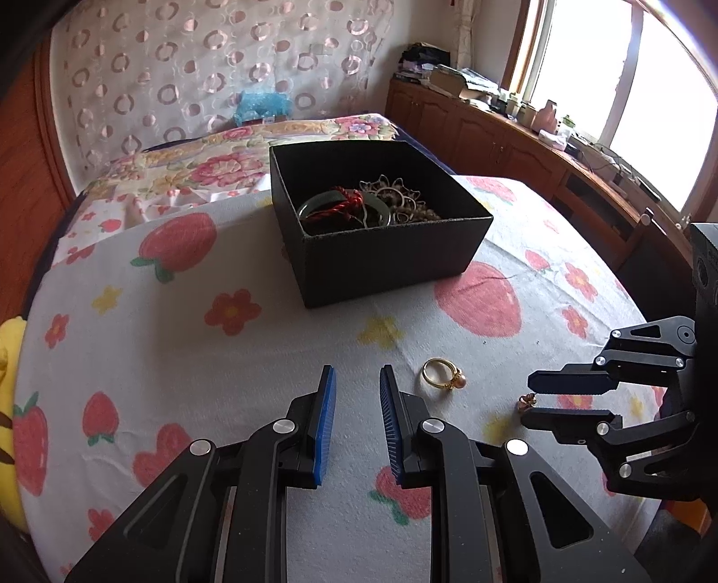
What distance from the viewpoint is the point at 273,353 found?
0.148m

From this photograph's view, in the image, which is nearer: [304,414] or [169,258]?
[304,414]

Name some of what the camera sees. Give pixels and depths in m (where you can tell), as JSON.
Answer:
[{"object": "green bangle", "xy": [343, 211]}, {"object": "black box", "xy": [395, 256], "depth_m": 0.156}, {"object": "gold pearl ring", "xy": [443, 375]}]

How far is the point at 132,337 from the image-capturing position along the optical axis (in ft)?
0.445

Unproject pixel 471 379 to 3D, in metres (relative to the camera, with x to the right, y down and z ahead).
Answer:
(0.068, 0.045, 0.153)

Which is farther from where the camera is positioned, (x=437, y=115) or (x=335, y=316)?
(x=437, y=115)

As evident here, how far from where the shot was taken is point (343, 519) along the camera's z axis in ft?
0.329

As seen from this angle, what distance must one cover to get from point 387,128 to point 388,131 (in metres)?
0.020

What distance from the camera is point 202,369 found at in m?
0.135

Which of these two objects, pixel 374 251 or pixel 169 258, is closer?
pixel 374 251

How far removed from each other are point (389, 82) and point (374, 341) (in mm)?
2287

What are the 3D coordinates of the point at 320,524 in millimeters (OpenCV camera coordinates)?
(-18, 102, 98)

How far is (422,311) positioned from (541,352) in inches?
3.91

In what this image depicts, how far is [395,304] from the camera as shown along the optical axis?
18.0 cm

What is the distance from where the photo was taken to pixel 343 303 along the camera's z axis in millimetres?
175

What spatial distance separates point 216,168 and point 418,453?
104.1cm

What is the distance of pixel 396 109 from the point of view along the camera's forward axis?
1718mm

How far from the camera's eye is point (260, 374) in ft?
0.458
